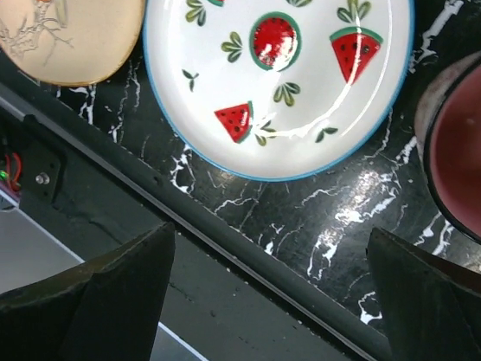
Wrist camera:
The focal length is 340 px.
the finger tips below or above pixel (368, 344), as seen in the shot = above
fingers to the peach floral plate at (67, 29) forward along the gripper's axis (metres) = 0.236
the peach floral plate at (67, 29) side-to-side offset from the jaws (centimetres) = 18.9 left
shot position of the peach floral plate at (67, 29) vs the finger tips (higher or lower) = higher
